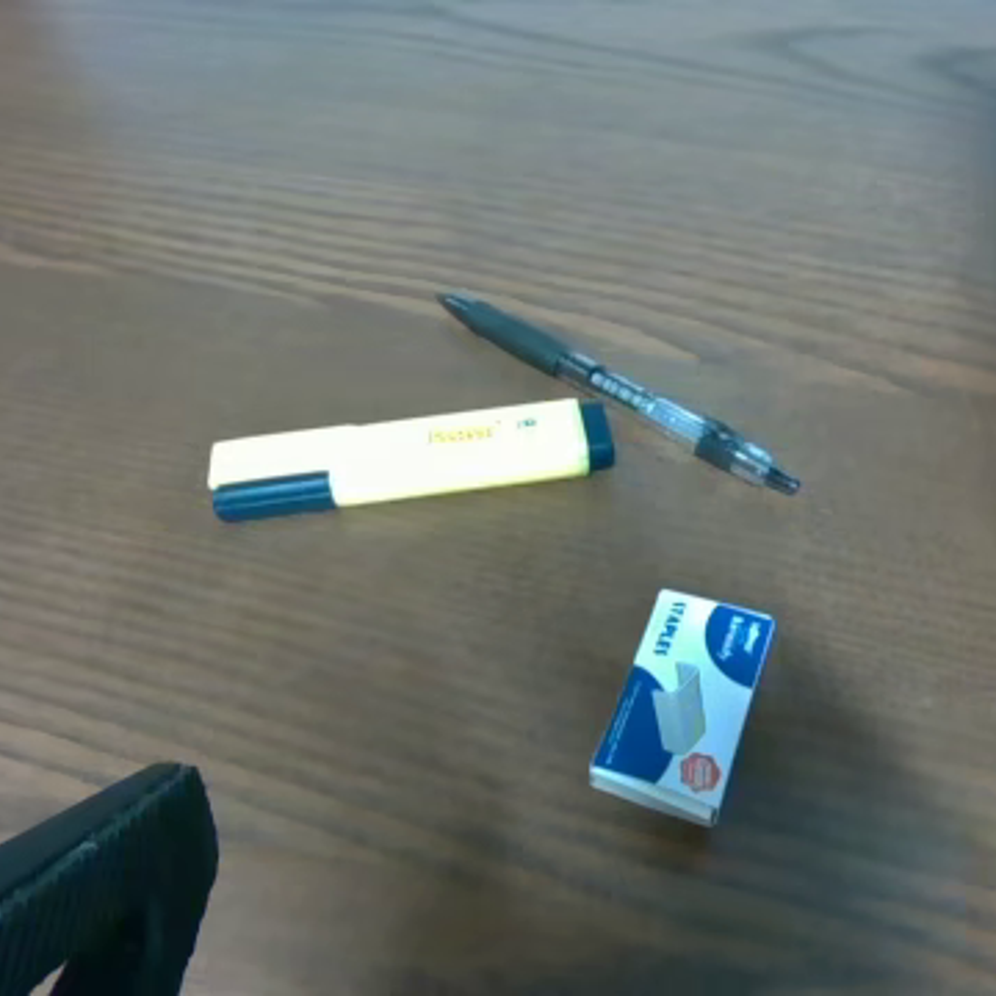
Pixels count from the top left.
How far left or right of the fingertips is the dark blue cap seen at <283, 496> in centimeters? Just the number. Count right as positive. Answer: -9.5
How much more forward travel do the fingers need to be level with the dark blue cap seen at <283, 496> in centimeters? Just the number. Answer: 16.0
How far would my fingertips travel in a straight line to get to the pen seen at <717, 444> in centimeters? Just the number. Answer: 19.3
What about the highlighter seen at <330, 468>, within 8.8 centimeters of the jaw tips? Answer: no
